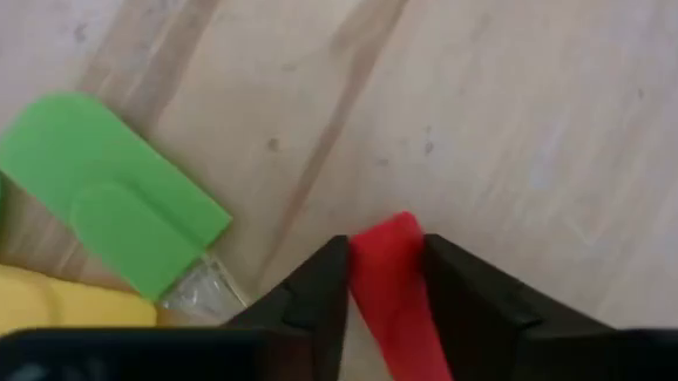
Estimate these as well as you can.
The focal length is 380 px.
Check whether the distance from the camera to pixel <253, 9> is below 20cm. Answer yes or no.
Yes

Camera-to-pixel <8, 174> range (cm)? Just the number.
9.2

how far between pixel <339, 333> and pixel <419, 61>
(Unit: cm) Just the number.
6.9

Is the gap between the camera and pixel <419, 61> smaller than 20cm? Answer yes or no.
Yes

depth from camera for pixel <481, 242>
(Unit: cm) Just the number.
10.4

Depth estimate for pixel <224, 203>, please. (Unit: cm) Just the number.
9.9

